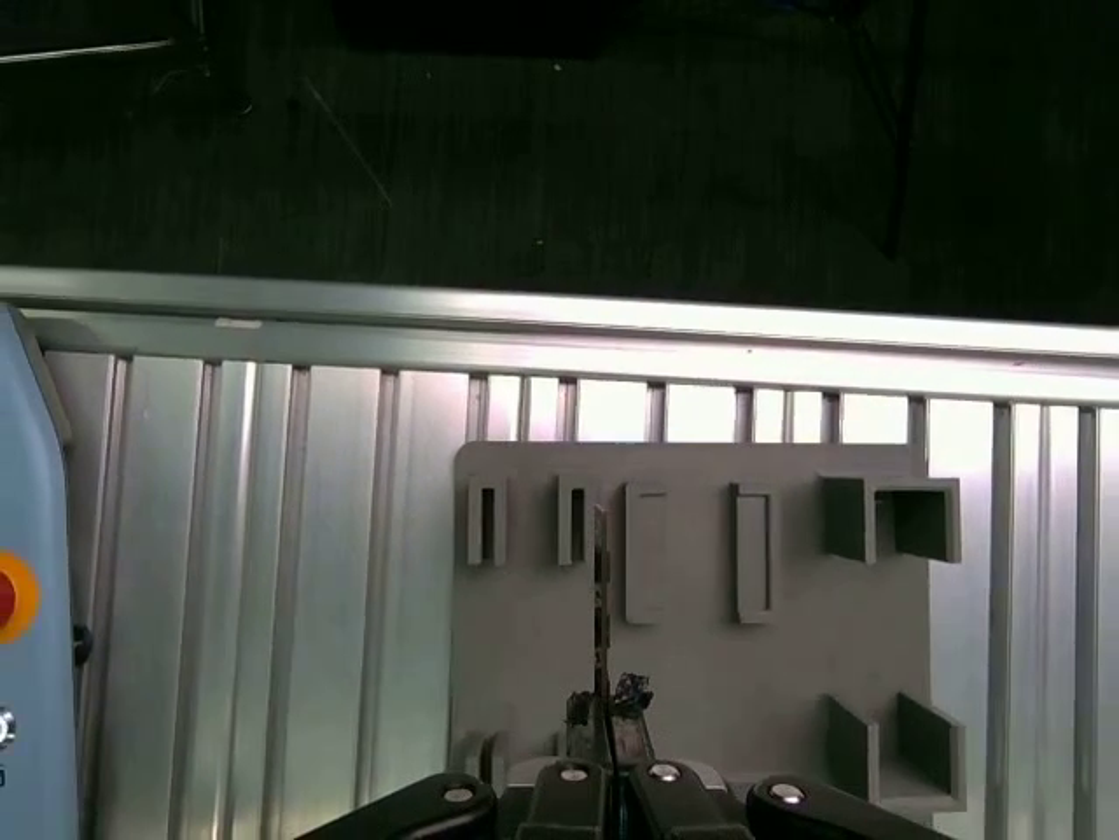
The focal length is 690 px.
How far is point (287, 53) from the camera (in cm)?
114.8
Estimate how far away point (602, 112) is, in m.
1.142
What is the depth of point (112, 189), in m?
1.134
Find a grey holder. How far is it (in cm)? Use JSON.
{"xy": [782, 651], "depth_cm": 29.8}
